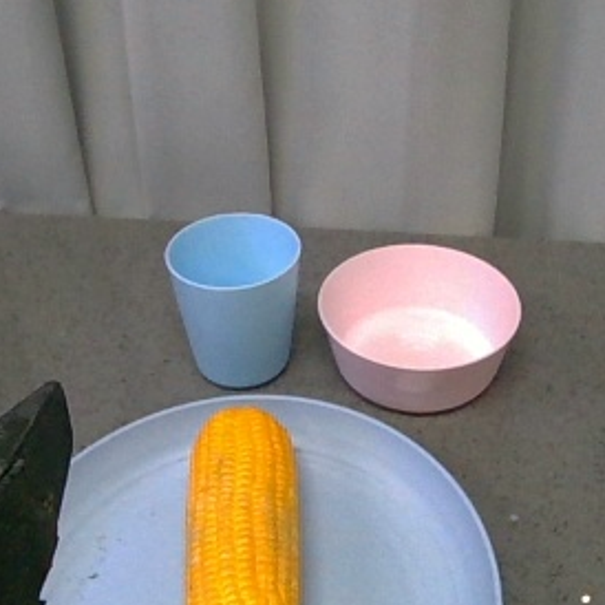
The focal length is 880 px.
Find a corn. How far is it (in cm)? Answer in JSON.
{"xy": [243, 500], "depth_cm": 38.9}
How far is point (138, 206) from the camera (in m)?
0.698
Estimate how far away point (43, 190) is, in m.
0.693
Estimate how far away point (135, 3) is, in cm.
58.0
